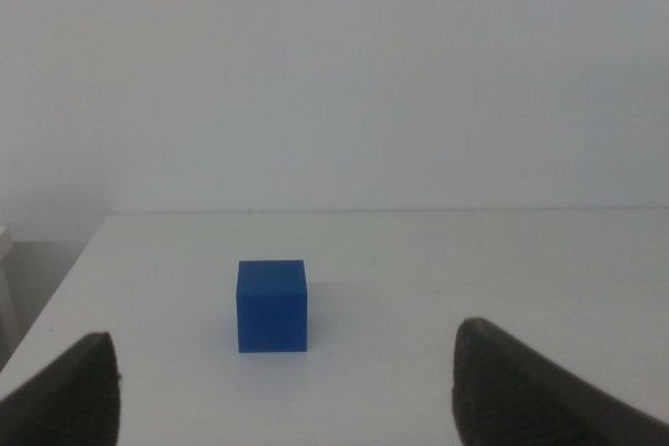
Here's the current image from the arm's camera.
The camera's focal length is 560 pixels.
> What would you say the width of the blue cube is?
2.0 inches
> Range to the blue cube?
16.4 inches
